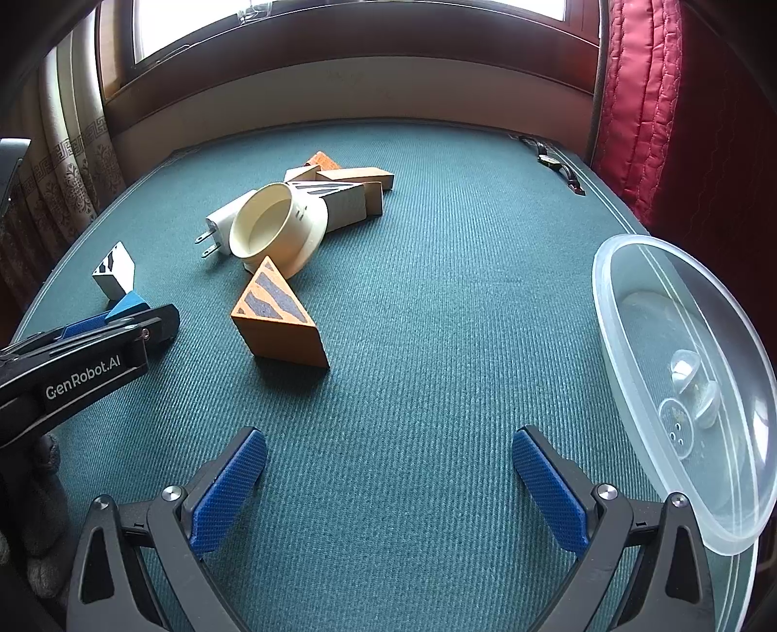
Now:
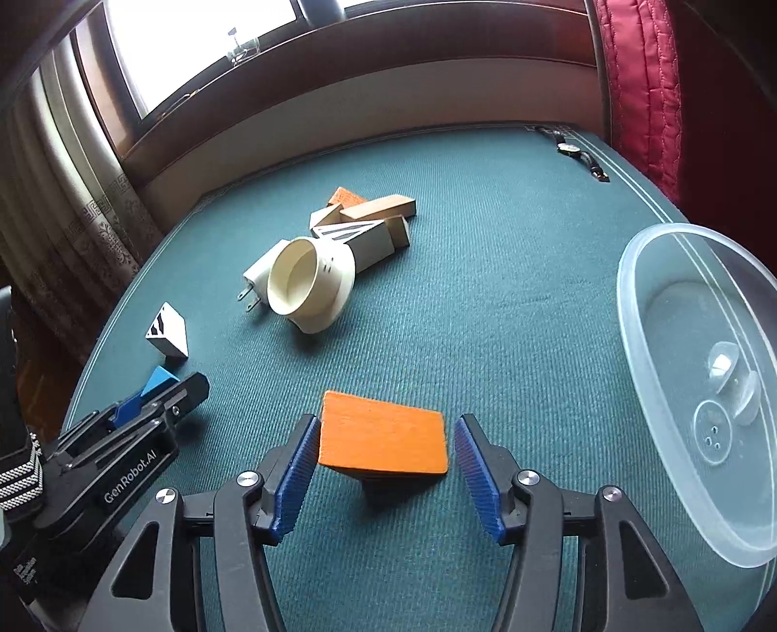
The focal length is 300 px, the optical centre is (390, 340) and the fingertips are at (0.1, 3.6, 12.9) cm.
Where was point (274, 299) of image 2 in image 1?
[235, 243]
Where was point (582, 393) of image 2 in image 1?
[551, 373]
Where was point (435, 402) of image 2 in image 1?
[398, 365]
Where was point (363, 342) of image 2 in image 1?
[324, 298]
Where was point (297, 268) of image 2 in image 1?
[266, 215]
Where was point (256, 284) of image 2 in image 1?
[219, 227]
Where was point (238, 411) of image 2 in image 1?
[177, 359]
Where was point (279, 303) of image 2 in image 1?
[239, 247]
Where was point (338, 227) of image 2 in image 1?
[314, 184]
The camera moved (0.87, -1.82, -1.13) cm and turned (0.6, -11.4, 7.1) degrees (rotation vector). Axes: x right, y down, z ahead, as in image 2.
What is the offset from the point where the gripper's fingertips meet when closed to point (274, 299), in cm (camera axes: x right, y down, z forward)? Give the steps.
Same point in image 1: (235, 243)
Lens distortion: too large to triangulate
Estimated depth ≈ 16.5 cm
Right of the camera ≈ -6.8 cm
Down from the camera ≈ -2.4 cm
From the fingertips = (right, down, depth) - fingertips = (-6.8, -2.4, 16.5) - (0.1, 3.6, 12.9) = (-6.9, -6.0, 3.6) cm
Would closing now pinch that exact spot? no
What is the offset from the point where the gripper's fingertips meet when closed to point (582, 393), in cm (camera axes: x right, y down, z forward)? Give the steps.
Same point in image 1: (551, 373)
Lens distortion: too large to triangulate
Estimated depth ≈ 11.4 cm
Right of the camera ≈ 8.6 cm
Down from the camera ≈ 2.4 cm
From the fingertips = (right, down, depth) - fingertips = (8.6, 2.4, 11.4) - (0.1, 3.6, 12.9) = (8.5, -1.2, -1.5) cm
Would closing now pinch that exact spot? no
